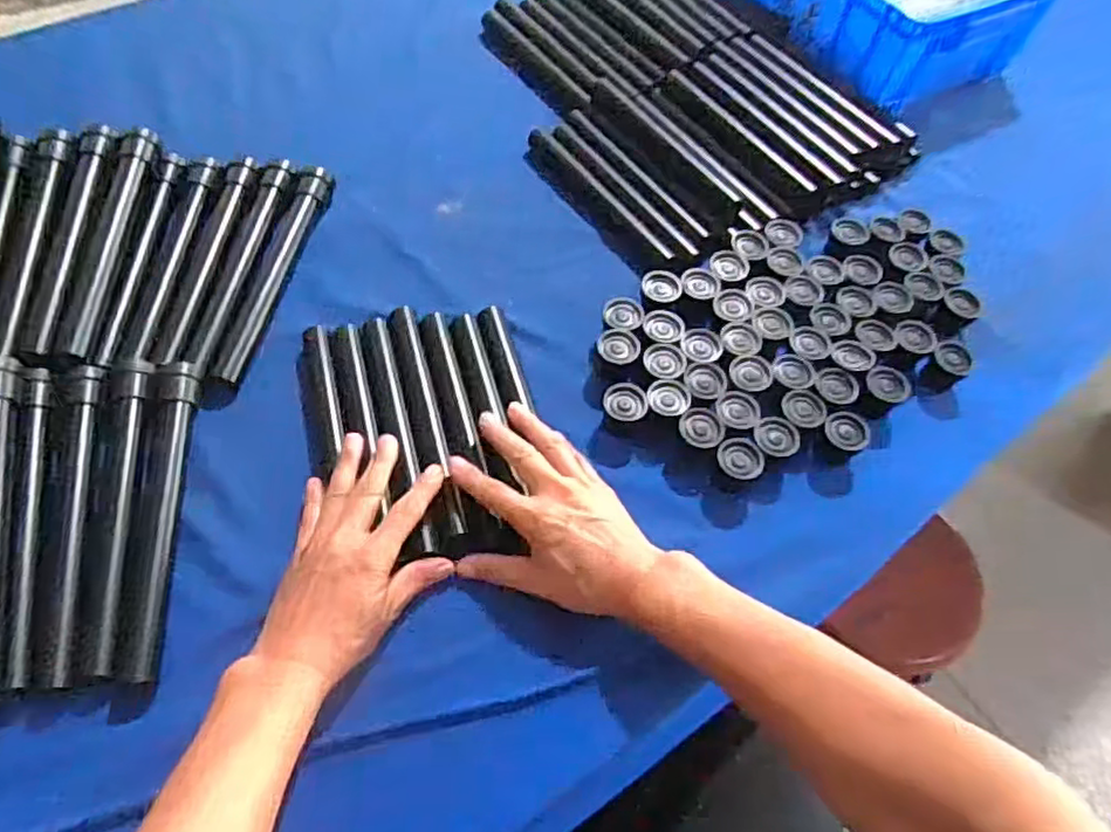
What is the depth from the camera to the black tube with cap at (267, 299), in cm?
65.3
